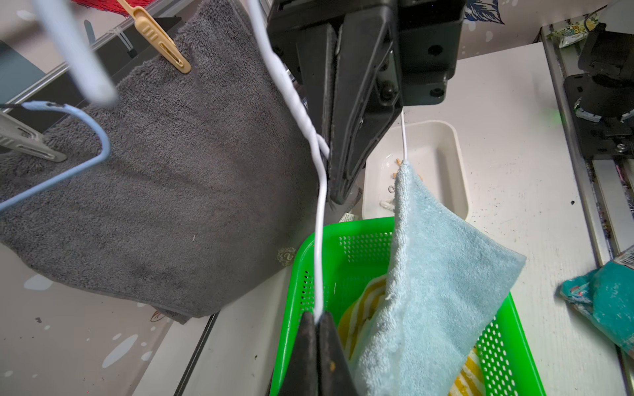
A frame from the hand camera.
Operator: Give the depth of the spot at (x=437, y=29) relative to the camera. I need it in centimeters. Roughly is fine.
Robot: 10 centimeters
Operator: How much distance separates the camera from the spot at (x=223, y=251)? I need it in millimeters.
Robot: 391 millimeters
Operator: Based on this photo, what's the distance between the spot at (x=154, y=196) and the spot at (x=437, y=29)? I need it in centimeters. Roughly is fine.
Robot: 34 centimeters
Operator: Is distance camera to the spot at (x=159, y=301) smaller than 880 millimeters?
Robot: Yes
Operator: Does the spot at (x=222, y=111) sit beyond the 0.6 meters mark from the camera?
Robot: No
